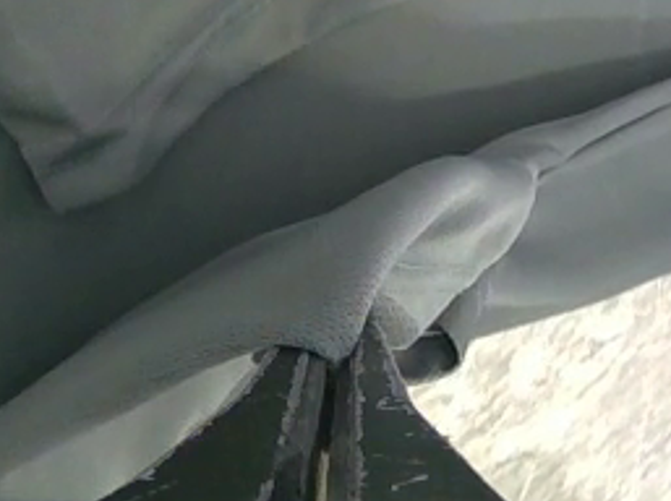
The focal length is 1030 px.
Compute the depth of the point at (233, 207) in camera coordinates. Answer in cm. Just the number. 27.8
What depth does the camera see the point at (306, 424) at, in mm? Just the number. 107
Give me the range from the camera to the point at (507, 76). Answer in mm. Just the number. 330
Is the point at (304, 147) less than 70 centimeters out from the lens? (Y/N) Y
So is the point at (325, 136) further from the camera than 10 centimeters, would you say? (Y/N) Y
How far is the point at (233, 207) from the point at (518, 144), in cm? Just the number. 10.6
